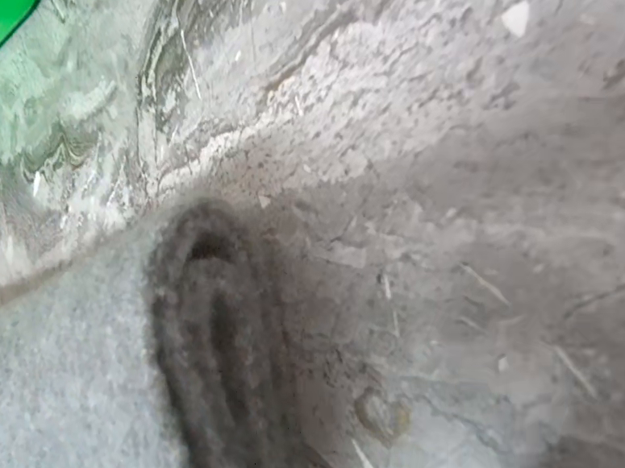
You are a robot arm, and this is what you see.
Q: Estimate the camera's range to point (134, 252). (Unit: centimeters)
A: 13.3 centimeters
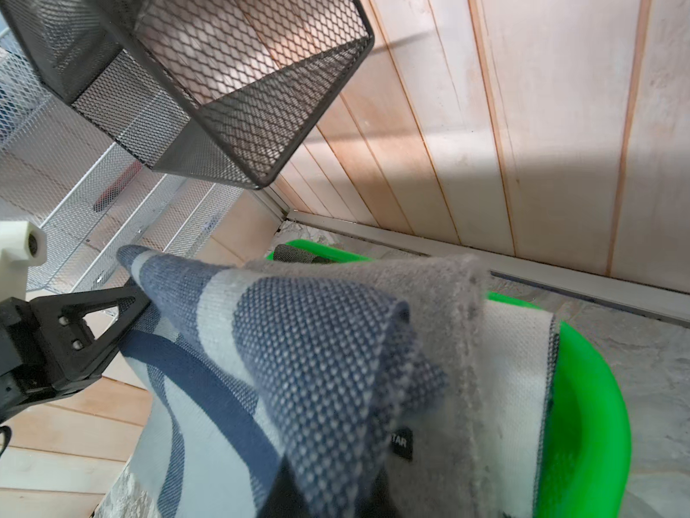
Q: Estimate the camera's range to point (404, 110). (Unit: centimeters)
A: 29.5 centimeters
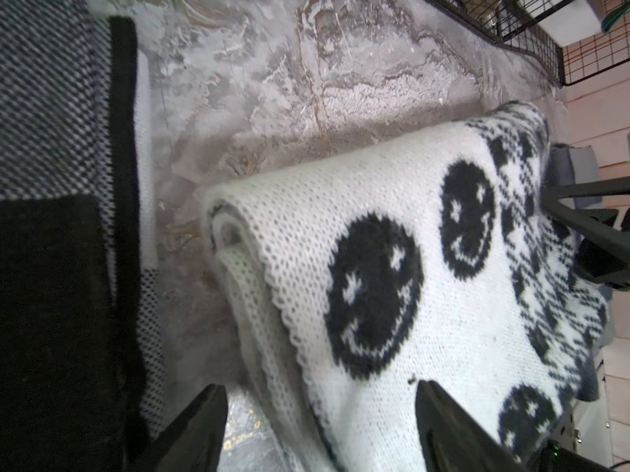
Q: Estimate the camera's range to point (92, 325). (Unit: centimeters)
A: 7.8 centimeters
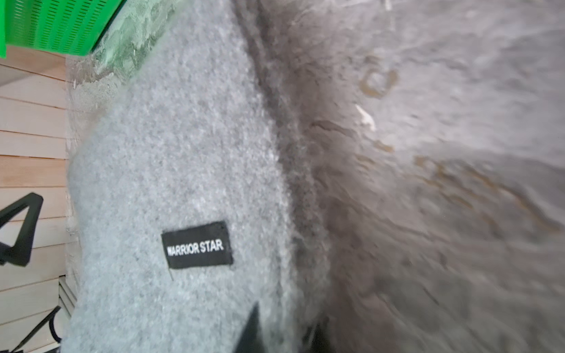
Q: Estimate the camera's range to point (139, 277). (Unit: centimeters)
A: 14.5 centimeters
